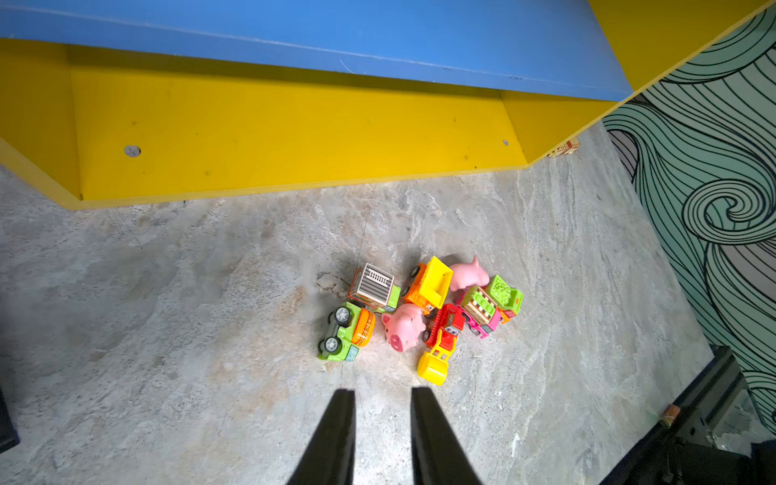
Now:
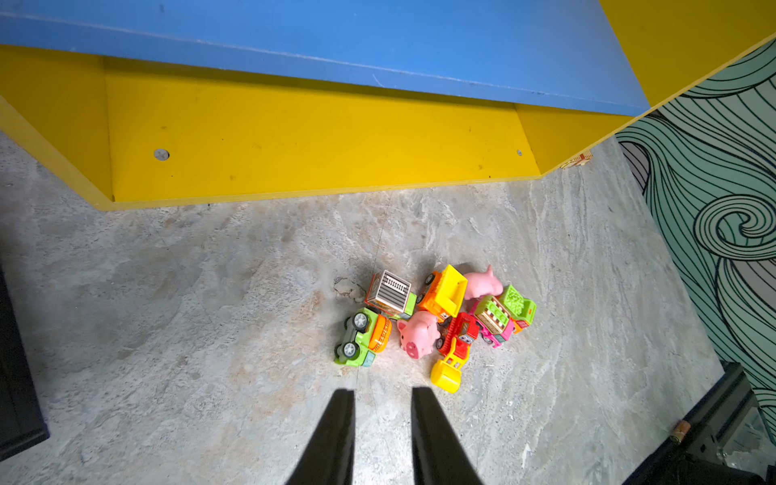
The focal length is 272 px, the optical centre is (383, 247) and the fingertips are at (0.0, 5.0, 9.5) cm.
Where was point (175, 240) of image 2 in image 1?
[149, 238]
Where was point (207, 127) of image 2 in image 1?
[181, 122]
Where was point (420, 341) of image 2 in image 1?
[404, 334]
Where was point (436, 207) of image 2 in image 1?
[421, 199]
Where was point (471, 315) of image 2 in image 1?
[457, 306]
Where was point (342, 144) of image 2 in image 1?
[323, 137]
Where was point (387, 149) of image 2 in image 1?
[370, 141]
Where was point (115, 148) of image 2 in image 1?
[82, 145]
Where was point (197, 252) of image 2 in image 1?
[173, 250]
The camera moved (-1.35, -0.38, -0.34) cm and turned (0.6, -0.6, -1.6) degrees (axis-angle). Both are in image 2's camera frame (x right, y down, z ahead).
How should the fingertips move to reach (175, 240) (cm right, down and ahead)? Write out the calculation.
Match in image 1: (149, 238)
Lens distortion: small
Corrected for the turn = (149, 238) rotated by (-0.6, 0.6, 1.6) degrees = (154, 234)
Parallax in x = 154 - 175 = -21 px
Pixels from centre = 154 - 383 = -229 px
Depth = (focal length * move right - pixels from centre * move ahead) / parallax = (272 * (-1.35) - (-229) * (-0.34)) / (-21) = (-367.2 - 77.86) / (-21) = -445.06 / (-21) = 21.2 cm
Right of the camera = (x - centre x) * depth / focal length = (175 - 383) * 21.2 / 272 = -16.2 cm
Down from the camera = (y - centre y) * depth / focal length = (240 - 247) * 21.2 / 272 = -0.5 cm
From the fingertips = (right, down, depth) - fingertips = (-16.2, -0.5, 21.2) - (0.0, 5.0, 9.5) = (-16.2, -5.5, 11.7) cm
If I closed now, would that point be between the fingertips? no
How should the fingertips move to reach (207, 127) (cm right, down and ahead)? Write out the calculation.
Match in image 1: (181, 122)
Lens distortion: small, but non-square pixels can throw off triangulation
Depth by eye: about 23.3 cm
Right of the camera: about -15.0 cm
Down from the camera: about -9.6 cm
From the fingertips = (right, down, depth) - fingertips = (-15.0, -9.6, 23.3) - (0.0, 5.0, 9.5) = (-15.0, -14.6, 13.8) cm
If I closed now, would that point be between the fingertips? no
